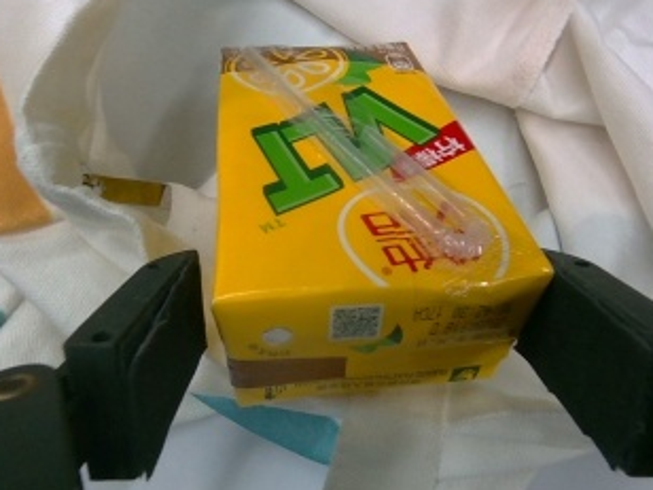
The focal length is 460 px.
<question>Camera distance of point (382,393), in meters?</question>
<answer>0.102 meters</answer>
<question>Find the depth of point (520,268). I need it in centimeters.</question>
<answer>8.0 centimeters</answer>
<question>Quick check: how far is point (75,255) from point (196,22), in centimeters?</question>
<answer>12.1 centimeters</answer>
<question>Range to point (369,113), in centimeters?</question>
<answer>10.7 centimeters</answer>
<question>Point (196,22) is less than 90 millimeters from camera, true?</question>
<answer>no</answer>
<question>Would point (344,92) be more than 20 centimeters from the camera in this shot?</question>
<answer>no</answer>
